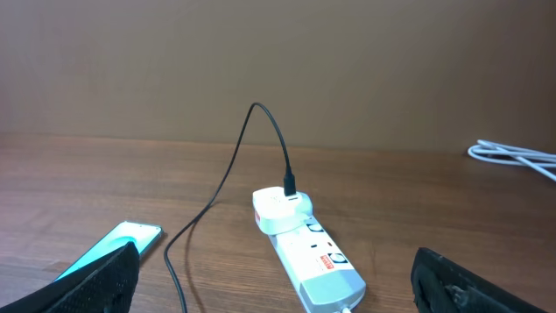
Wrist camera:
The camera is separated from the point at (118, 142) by 67.3 cm.
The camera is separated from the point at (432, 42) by 52.6 cm.
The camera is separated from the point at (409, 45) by 53.3 cm.
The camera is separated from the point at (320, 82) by 58.4 cm.
